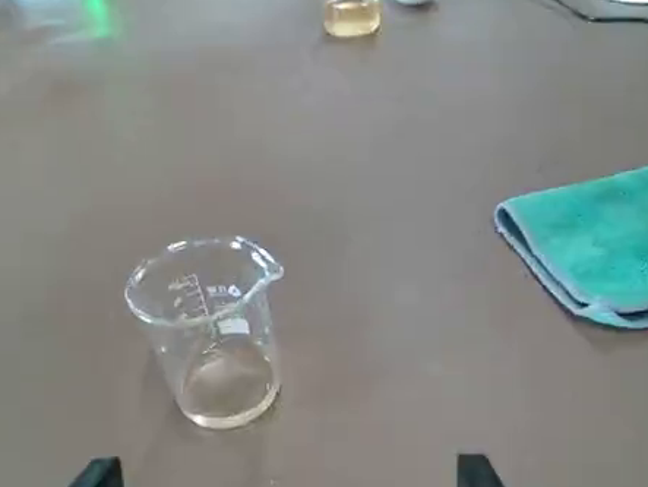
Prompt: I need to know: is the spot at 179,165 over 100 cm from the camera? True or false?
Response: False.

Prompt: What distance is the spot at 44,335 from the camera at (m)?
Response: 0.320 m.

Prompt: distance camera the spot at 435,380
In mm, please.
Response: 273 mm.

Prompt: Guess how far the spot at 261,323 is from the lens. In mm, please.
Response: 248 mm.

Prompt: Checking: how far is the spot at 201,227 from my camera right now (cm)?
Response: 39.5 cm.

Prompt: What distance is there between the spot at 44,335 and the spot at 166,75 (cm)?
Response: 40.3 cm.

